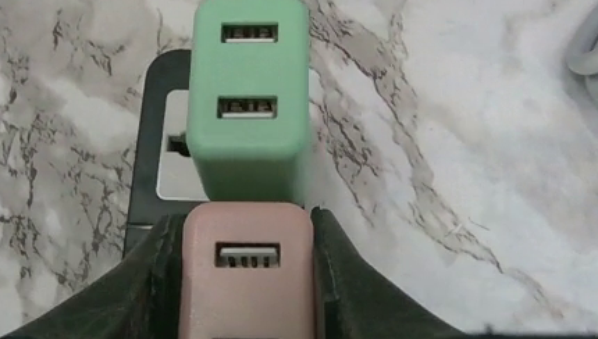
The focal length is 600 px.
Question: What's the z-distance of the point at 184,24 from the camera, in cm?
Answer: It's about 22.0 cm away.

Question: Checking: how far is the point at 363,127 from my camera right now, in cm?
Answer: 20.7 cm.

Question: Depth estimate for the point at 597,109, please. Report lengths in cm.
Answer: Somewhere near 20.8 cm.

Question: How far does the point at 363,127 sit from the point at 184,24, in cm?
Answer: Roughly 7.7 cm in a straight line.

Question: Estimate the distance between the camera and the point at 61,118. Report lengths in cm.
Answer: Maybe 20.8 cm.

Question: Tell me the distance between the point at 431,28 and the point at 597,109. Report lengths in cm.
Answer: approx 6.2 cm

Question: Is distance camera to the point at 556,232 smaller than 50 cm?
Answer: Yes

